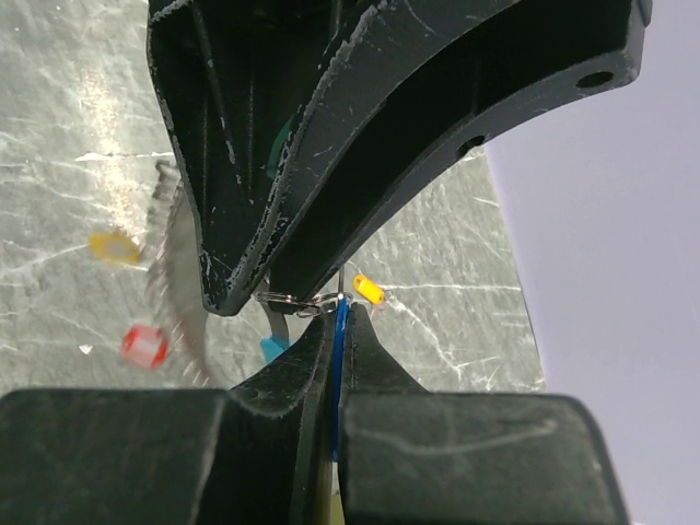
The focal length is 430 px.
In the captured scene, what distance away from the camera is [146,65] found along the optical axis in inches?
17.57

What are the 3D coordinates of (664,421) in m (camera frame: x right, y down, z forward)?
(0.436, 0.230, 0.605)

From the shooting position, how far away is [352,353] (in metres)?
0.098

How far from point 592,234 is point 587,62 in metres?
0.635

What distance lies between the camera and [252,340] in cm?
46.4

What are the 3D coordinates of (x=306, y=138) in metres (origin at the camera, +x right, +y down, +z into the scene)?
(-0.011, -0.025, 0.090)

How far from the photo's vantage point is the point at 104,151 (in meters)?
0.412

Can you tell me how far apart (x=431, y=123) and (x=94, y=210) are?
392 millimetres

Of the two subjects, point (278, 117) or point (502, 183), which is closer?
point (278, 117)

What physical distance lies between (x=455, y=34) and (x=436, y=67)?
0.033 m

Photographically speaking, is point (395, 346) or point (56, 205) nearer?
point (56, 205)

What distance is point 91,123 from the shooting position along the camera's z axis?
0.409m

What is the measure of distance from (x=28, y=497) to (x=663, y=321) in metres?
0.713

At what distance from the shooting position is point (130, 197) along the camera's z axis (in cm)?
41.8

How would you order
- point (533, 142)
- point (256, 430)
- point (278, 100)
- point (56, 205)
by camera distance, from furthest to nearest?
1. point (533, 142)
2. point (56, 205)
3. point (278, 100)
4. point (256, 430)

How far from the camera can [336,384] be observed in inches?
3.48

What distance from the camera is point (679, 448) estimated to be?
0.596 metres
